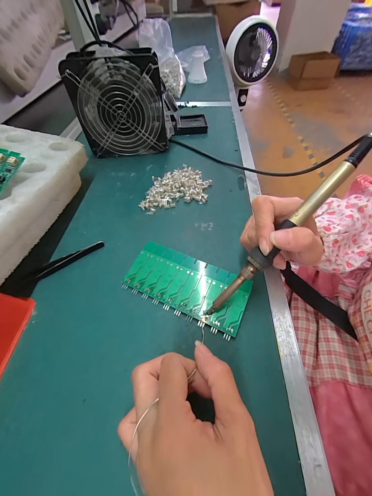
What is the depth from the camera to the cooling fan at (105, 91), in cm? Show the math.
Opposite edges: (94, 41), (95, 156)
Actual span parallel to the image plane ≈ 21.0 cm
Apparent span = sqrt((95 - 94)^2 + (156 - 41)^2) = 115 px
Focal length ≈ 200 px
Distance = focal length * actual span / apparent span = 200 * 21.0 / 115 = 36.5 cm
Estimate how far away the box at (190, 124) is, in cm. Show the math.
Opposite edges: (173, 126), (207, 124)
Actual span parallel to the image plane ≈ 8.1 cm
Apparent span = sqrt((207 - 173)^2 + (126 - 124)^2) = 34 px
Distance = focal length * actual span / apparent span = 200 * 8.1 / 34 = 47.6 cm
